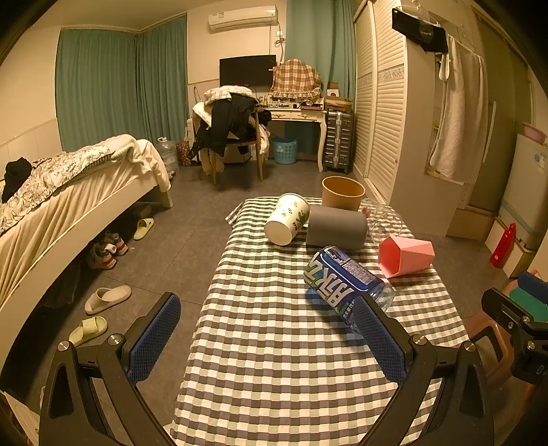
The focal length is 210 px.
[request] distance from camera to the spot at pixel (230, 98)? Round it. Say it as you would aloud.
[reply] one hundred thirty-five centimetres
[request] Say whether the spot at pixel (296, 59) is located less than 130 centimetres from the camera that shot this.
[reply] no
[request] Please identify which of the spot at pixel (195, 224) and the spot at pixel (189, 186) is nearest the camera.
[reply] the spot at pixel (195, 224)
